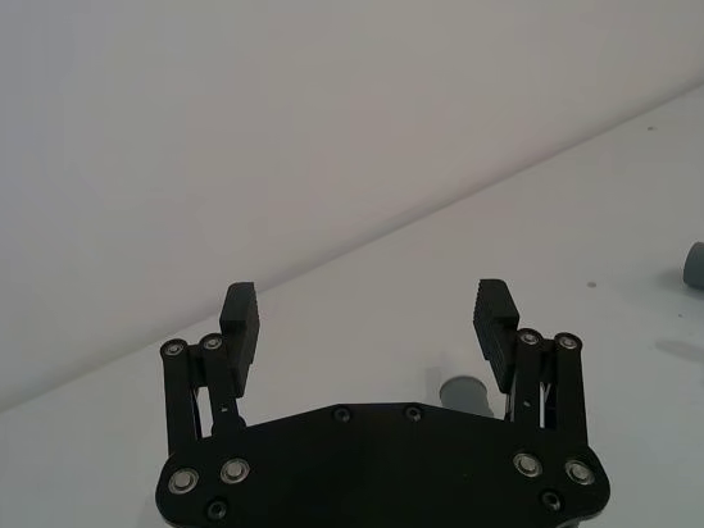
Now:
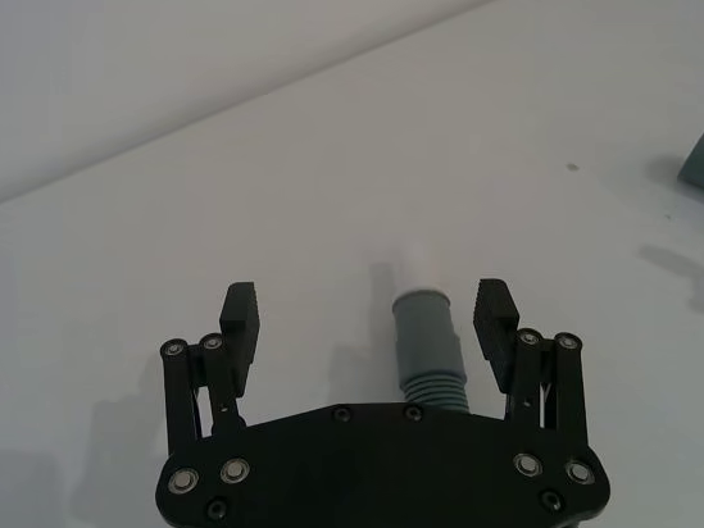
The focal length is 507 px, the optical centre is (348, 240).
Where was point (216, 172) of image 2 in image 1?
[302, 308]
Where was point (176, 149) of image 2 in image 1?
[274, 294]
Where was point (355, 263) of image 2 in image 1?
[408, 365]
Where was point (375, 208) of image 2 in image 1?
[423, 325]
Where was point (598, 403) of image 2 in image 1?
[618, 463]
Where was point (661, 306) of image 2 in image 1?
[675, 386]
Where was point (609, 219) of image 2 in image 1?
[624, 321]
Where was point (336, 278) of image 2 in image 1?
[393, 376]
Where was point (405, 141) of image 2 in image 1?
[448, 277]
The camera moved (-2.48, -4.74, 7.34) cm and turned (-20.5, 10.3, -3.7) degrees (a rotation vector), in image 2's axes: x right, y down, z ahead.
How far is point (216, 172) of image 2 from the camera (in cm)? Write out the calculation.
Match in image 1: (302, 308)
Lens distortion: small
With the camera's turn undone = (302, 308) rotated by (20.5, -10.3, 3.7) degrees = (206, 117)
Disparity in y = 117 - 172 = -55 px
Pixels from centre = 117 - 240 = -123 px
Depth = (focal length × move down - pixels from centre × move ahead) / disparity = (507 × (-4.74) - (-123) × 7.34) / (-55) = (-2403.18 - (-902.82)) / (-55) = -1500.36 / (-55) = 27.3 cm
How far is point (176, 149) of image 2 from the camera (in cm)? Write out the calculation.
Match in image 1: (274, 294)
Lens distortion: small
With the camera's turn undone = (274, 294) rotated by (20.5, -10.3, 3.7) degrees = (175, 99)
Disparity in y = 99 - 149 = -50 px
Pixels from centre = 99 - 240 = -141 px
Depth = (focal length × move down - pixels from centre × move ahead) / disparity = (507 × (-4.74) - (-141) × 7.34) / (-50) = (-2403.18 - (-1034.94)) / (-50) = -1368.24 / (-50) = 27.4 cm
